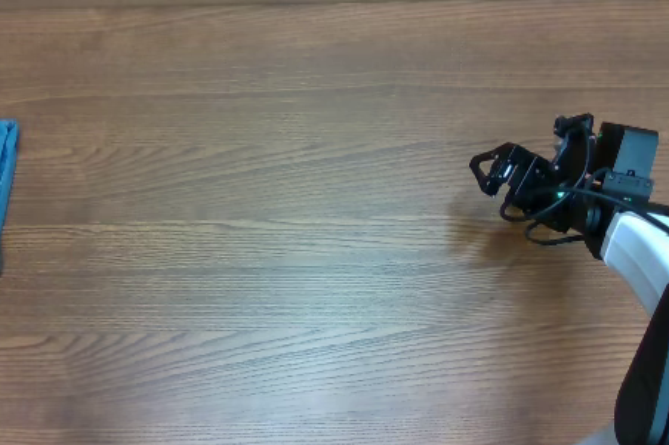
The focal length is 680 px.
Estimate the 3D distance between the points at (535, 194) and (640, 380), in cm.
35.8
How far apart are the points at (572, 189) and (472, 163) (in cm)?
14.1
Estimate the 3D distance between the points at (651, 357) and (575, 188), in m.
0.332
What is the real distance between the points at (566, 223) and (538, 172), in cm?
7.2
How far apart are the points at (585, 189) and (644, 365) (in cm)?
31.3
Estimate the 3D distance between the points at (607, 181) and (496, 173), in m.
0.135
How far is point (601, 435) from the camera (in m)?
0.579
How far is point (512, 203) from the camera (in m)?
0.808
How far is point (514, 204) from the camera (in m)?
0.809
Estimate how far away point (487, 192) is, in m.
0.823
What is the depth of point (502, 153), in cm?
81.6
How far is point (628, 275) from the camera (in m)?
0.604
